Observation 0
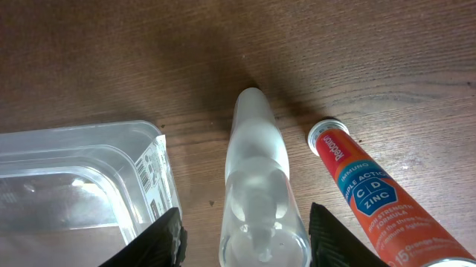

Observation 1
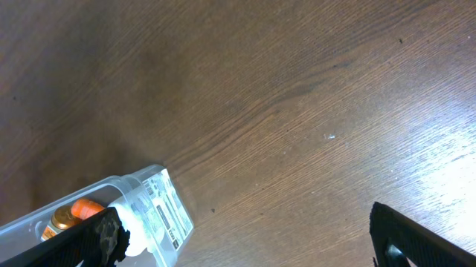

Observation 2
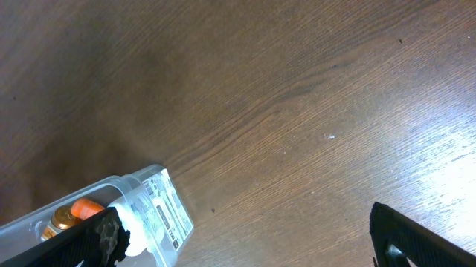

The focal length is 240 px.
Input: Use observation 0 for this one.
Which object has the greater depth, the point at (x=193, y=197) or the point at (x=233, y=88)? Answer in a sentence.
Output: Depth comparison of the point at (x=193, y=197) and the point at (x=233, y=88): the farther is the point at (x=193, y=197).
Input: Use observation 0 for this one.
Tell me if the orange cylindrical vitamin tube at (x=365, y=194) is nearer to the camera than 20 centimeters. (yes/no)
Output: Yes.
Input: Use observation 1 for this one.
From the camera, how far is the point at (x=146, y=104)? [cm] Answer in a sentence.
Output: The scene depth at the point at (x=146, y=104) is 33.0 centimeters.
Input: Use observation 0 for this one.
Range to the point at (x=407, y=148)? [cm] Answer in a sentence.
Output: Measured from the camera, the point at (x=407, y=148) is 21.1 centimeters away.
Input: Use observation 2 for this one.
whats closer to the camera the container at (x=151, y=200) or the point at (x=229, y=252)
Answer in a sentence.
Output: The nearer to the camera, of the container at (x=151, y=200) and the point at (x=229, y=252), is the container at (x=151, y=200).
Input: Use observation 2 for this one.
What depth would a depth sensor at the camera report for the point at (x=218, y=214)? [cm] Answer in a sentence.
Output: Looking through the camera, the point at (x=218, y=214) is about 33.2 centimeters away.
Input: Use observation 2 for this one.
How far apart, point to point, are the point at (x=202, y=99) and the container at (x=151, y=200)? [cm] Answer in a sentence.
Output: The distance of the point at (x=202, y=99) from the container at (x=151, y=200) is about 13.7 centimeters.
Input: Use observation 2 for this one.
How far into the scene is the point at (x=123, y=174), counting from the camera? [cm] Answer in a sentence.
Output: From the lens, the point at (x=123, y=174) is about 35.6 centimeters away.
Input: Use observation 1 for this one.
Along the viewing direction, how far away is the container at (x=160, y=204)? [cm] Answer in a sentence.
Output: From where the picture was taken, the container at (x=160, y=204) is about 28.8 centimeters away.
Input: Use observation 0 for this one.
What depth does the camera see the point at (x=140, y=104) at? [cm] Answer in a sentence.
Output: Measured from the camera, the point at (x=140, y=104) is 20.6 centimeters away.
